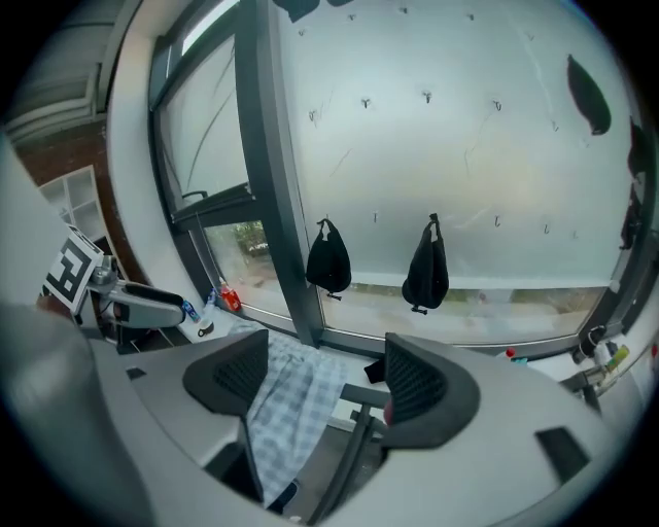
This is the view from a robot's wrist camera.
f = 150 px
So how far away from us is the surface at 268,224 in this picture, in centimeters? 43.2
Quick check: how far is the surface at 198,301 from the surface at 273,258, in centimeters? 96.0
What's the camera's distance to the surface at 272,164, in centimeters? 35.1
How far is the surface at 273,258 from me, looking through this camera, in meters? 0.486
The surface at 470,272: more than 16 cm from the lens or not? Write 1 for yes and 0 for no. 1
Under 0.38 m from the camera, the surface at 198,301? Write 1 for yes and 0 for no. 0
